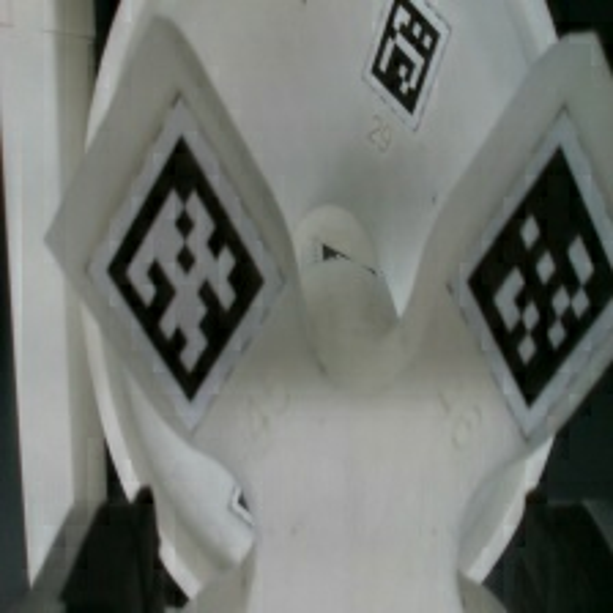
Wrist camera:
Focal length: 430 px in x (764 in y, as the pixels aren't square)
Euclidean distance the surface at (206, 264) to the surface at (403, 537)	50 millimetres.
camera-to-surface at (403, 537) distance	89 millimetres.
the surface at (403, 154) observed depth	177 millimetres.
